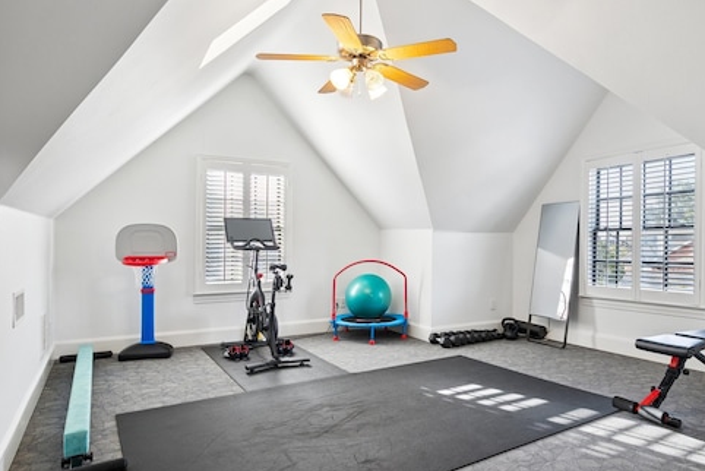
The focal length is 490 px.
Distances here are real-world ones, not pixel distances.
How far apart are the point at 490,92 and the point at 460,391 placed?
297cm

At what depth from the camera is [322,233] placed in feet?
23.6

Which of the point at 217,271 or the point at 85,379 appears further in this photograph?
the point at 217,271

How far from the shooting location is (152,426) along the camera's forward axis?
12.1 ft

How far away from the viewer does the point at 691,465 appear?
9.25ft

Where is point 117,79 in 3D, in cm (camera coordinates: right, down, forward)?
(-102, -68, 225)

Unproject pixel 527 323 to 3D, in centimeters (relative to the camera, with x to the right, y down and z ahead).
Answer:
(240, 121, 662)

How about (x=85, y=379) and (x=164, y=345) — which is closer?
(x=85, y=379)

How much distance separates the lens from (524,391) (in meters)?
4.31

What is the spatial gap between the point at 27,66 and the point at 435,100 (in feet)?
12.3

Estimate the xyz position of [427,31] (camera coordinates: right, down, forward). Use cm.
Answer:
(69, -187, 446)

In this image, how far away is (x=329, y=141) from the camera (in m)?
6.57

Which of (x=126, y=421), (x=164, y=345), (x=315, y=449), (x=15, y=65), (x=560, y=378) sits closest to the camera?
(x=15, y=65)

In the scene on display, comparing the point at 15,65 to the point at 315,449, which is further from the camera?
the point at 315,449

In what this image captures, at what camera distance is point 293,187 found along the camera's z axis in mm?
6999

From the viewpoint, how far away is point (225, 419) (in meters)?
3.79

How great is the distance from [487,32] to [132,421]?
14.3 ft

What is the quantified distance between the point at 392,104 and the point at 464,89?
29.0 inches

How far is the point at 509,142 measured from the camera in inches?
224

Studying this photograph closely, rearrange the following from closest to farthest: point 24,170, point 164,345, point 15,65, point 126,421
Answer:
point 15,65 < point 24,170 < point 126,421 < point 164,345

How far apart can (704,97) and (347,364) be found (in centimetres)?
405

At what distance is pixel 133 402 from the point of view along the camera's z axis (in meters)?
4.24

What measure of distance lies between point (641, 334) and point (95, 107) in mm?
5692
